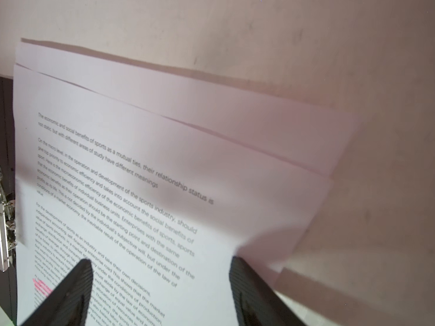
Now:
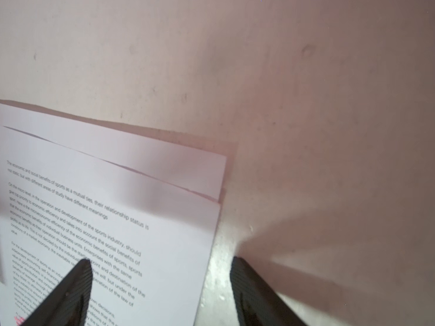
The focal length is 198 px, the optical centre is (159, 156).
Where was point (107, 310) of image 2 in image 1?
[142, 287]
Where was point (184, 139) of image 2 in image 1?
[288, 92]
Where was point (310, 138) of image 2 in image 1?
out of view
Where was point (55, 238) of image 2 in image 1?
[88, 203]
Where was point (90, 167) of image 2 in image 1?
[143, 124]
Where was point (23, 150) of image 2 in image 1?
[59, 101]
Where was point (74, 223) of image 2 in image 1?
[113, 188]
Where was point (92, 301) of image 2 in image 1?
[125, 275]
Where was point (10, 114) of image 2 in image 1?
[46, 58]
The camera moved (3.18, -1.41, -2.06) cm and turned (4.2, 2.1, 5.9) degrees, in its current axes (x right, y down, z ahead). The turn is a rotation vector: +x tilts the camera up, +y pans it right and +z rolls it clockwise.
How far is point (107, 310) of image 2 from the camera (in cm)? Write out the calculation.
Match in image 1: (142, 287)
Lens distortion: small, but non-square pixels can throw off triangulation
Estimated depth ≈ 14.9 cm
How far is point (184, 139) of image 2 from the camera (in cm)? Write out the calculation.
Match in image 1: (288, 92)
Lens distortion: small
With the camera's turn undone = (288, 92) rotated by (-4.2, -2.1, -5.9) degrees = (269, 97)
Disparity in x = 269 - 184 = 85 px
Pixels from centre = 269 - 159 = 110 px
Depth = (focal length · move right - pixels from centre · move ahead) / disparity = (198 · 3.18 - 110 · (-2.06)) / 85 = (629.64 - (-226.6)) / 85 = 856.24 / 85 = 10.1 cm
